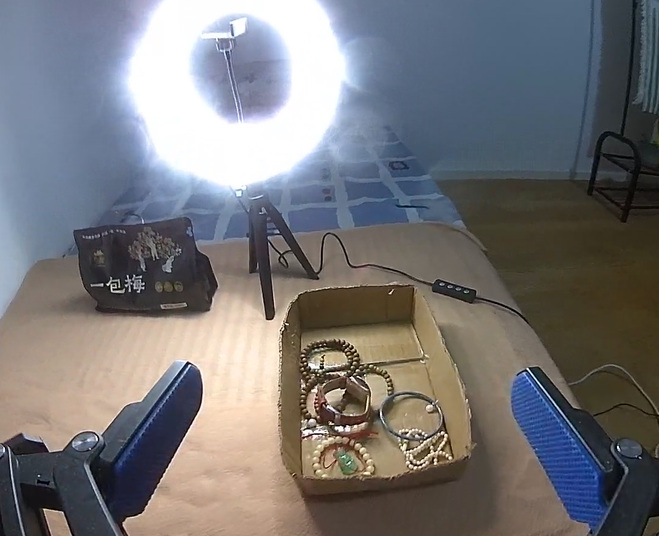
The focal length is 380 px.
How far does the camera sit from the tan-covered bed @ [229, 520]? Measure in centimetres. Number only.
29.7
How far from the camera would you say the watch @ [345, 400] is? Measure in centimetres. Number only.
41.0
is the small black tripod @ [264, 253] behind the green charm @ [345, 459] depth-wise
Yes
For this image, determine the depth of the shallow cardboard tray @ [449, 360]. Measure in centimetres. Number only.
37.6
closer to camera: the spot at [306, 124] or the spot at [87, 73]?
spot at [306, 124]
